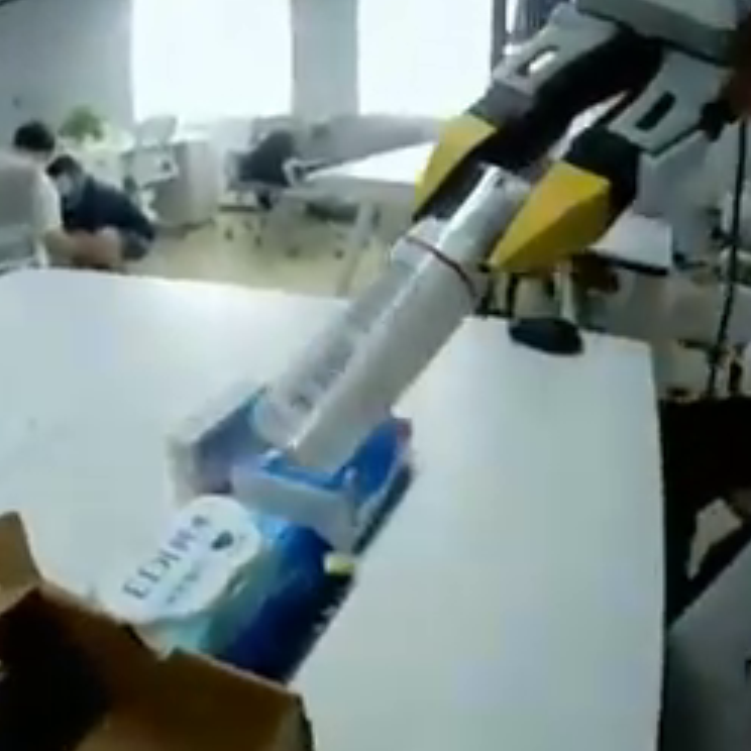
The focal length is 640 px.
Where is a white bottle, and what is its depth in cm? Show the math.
Pixel: (337, 389)
Edge pixels: (283, 449), (524, 185)
Size in the image = √((524 - 283)² + (449 - 185)²) = 357 px
Real size ≈ 11.9 cm
Depth = focal length × real size / size in the image = 640 × 11.9 / 357 = 21.3 cm
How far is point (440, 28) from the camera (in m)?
4.444
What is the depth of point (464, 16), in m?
4.348
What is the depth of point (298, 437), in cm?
19.8
